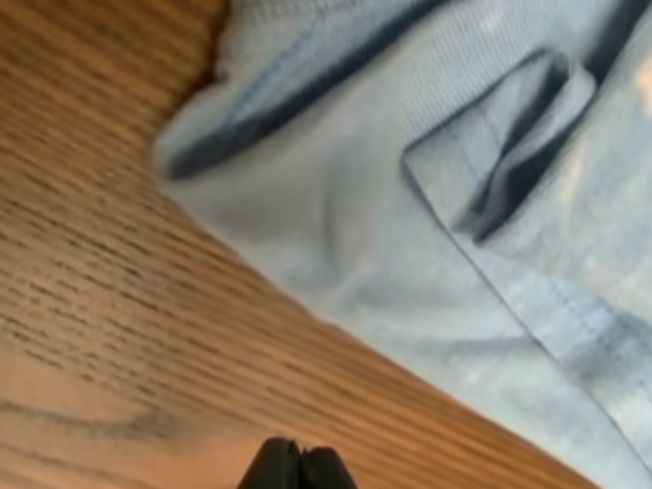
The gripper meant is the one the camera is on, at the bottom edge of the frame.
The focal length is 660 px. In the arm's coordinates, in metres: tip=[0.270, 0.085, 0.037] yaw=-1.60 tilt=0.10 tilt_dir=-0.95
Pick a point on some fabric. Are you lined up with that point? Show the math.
Fabric: pixel (558, 141)
Spot straight below the gripper: (282, 309)
Offset right in the image ≈ 0.055 m
Offset up in the image ≈ 0.038 m
Image right, in the arm's axes = (cos(yaw), sin(yaw)) = (cos(-1.60), sin(-1.60)) = (-0.029, -1.000)
Image up, in the arm's axes = (-sin(yaw), cos(yaw)) = (1.000, -0.029)
Move = offset right × image right + offset up × image up = 0.055 × (-0.029, -1.000) + 0.038 × (1.000, -0.029) = (0.036, -0.056) m
New position = tip + move = (0.270, 0.085) + (0.036, -0.056) = (0.306, 0.029) m
Distance to move = √(0.036² + (-0.056)²) = 0.067 m
Lined up (within 0.02 m)? 0.067 ≥ 0.02, so no
